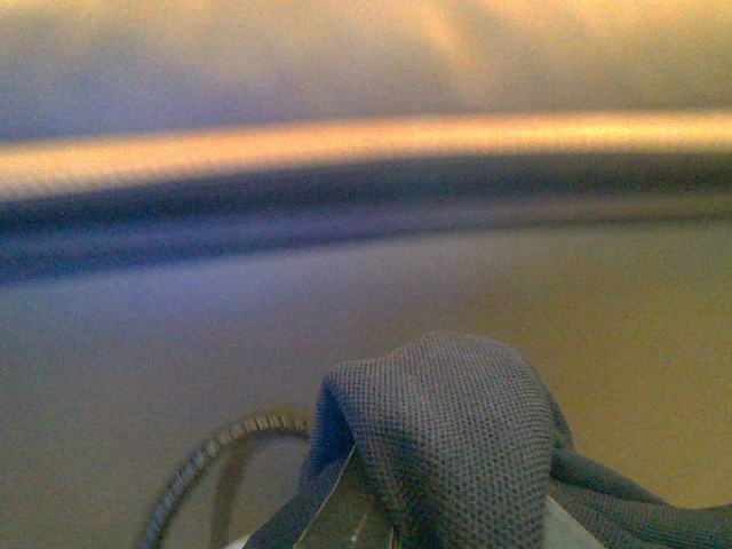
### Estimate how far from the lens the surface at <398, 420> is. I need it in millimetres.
around 70 millimetres

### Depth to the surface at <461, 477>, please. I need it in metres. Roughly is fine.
around 0.06 metres

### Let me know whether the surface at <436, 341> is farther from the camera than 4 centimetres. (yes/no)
yes

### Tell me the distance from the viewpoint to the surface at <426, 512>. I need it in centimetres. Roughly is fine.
around 6 centimetres

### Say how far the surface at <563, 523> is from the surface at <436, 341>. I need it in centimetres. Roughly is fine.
around 4 centimetres

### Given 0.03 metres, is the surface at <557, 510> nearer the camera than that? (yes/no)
no

